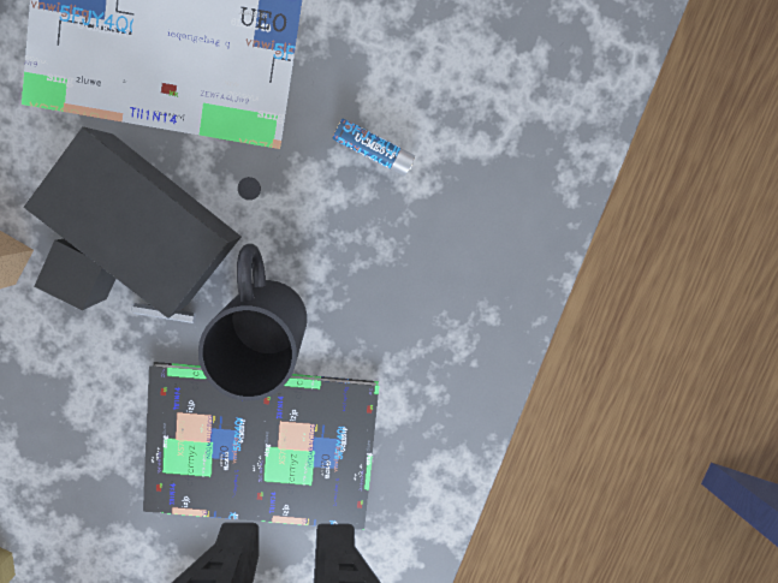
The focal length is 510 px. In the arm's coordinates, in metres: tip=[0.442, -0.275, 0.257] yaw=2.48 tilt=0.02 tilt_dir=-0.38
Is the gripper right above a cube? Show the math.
Cube: at (73, 277)
Going straight down, the gripper lands at: (328, 290)
Offset right in the image ≈ -0.193 m
Offset up in the image ≈ 0.015 m
Image right, in the arm's axes = (cos(yaw), sin(yaw)) = (cos(2.48), sin(2.48)) = (-0.789, 0.614)
Image up, in the arm's axes = (-sin(yaw), cos(yaw)) = (-0.614, -0.789)
Move = offset right × image right + offset up × image up = -0.193 × (-0.789, 0.614) + 0.015 × (-0.614, -0.789) = (0.143, -0.130) m
Goal = tip + move = (0.442, -0.275) + (0.143, -0.130) = (0.585, -0.405) m
Length of the move = √(0.143² + (-0.130)²) = 0.193 m
Lined up (within 0.02 m)? 0.193 ≥ 0.02, so no
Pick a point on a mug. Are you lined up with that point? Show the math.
Mug: at (254, 338)
Going straight down, the gripper lands at: (328, 290)
Offset right in the image ≈ -0.062 m
Offset up in the image ≈ -0.041 m
Image right, in the arm's axes = (cos(yaw), sin(yaw)) = (cos(2.48), sin(2.48)) = (-0.789, 0.614)
Image up, in the arm's axes = (-sin(yaw), cos(yaw)) = (-0.614, -0.789)
Move = offset right × image right + offset up × image up = -0.062 × (-0.789, 0.614) + (-0.041) × (-0.614, -0.789) = (0.074, -0.006) m
Goal = tip + move = (0.442, -0.275) + (0.074, -0.006) = (0.516, -0.281) m
Length of the move = √(0.074² + (-0.006)²) = 0.074 m
Lined up (within 0.02 m)? 0.074 ≥ 0.02, so no
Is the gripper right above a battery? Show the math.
Battery: at (373, 147)
Going straight down, the gripper lands at: (328, 290)
Offset right in the image ≈ 0.033 m
Offset up in the image ≈ 0.118 m
Image right, in the arm's axes = (cos(yaw), sin(yaw)) = (cos(2.48), sin(2.48)) = (-0.789, 0.614)
Image up, in the arm's axes = (-sin(yaw), cos(yaw)) = (-0.614, -0.789)
Move = offset right × image right + offset up × image up = 0.033 × (-0.789, 0.614) + 0.118 × (-0.614, -0.789) = (-0.098, -0.073) m
Goal = tip + move = (0.442, -0.275) + (-0.098, -0.073) = (0.344, -0.348) m
Length of the move = √((-0.098)² + (-0.073)²) = 0.122 m
Lined up (within 0.02 m)? 0.122 ≥ 0.02, so no
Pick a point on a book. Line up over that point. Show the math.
Book: at (259, 448)
Going straight down, the gripper lands at: (328, 290)
Offset right in the image ≈ -0.057 m
Offset up in the image ≈ -0.137 m
Image right, in the arm's axes = (cos(yaw), sin(yaw)) = (cos(2.48), sin(2.48)) = (-0.789, 0.614)
Image up, in the arm's axes = (-sin(yaw), cos(yaw)) = (-0.614, -0.789)
Move = offset right × image right + offset up × image up = -0.057 × (-0.789, 0.614) + (-0.137) × (-0.614, -0.789) = (0.129, 0.073) m
Goal = tip + move = (0.442, -0.275) + (0.129, 0.073) = (0.571, -0.202) m
Length of the move = √(0.129² + 0.073²) = 0.148 m
Lined up to begin with (within 0.02 m)? 0.148 ≥ 0.02, so no
